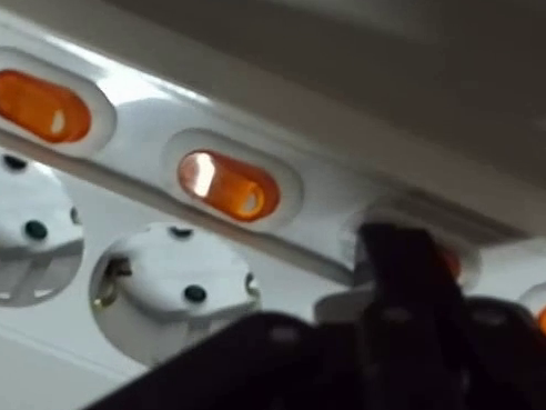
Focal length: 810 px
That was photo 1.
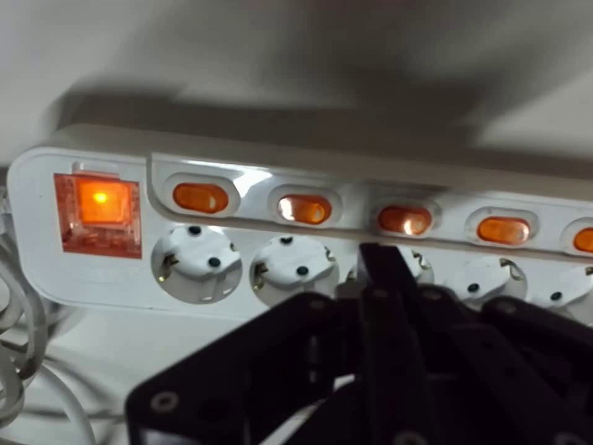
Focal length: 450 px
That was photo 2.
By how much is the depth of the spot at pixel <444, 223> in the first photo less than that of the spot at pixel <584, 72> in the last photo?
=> 1.0 inches.
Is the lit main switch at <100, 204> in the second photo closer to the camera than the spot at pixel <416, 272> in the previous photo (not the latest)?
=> No.
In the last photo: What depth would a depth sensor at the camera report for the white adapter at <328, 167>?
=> 7.5 inches.
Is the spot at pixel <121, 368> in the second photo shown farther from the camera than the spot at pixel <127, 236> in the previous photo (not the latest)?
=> Yes.
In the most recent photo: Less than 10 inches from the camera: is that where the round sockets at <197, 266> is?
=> Yes.
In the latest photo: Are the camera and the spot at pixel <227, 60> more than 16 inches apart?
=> No.
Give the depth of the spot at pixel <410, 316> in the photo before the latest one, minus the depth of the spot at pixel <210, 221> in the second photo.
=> -2.4 inches.
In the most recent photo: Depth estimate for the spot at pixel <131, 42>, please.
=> 7.7 inches.
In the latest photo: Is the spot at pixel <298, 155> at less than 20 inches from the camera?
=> Yes.
